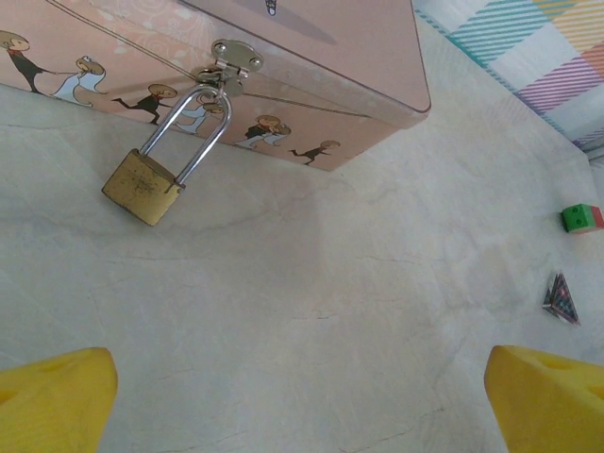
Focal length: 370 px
Assess if the spot at (189, 31) is at a larger distance from the camera than the small brass padlock at (142, 187). Yes or no?
No

Assess if the spot at (62, 243) is at a larger distance from the camera than the spot at (255, 332). Yes or no?
No

Assess if the pink tin at (310, 57) is at a larger distance from the camera than the spot at (299, 309). Yes or no?
No

Assess if the spot at (47, 85) is at a larger distance from the camera than the spot at (314, 394). Yes or no?
No

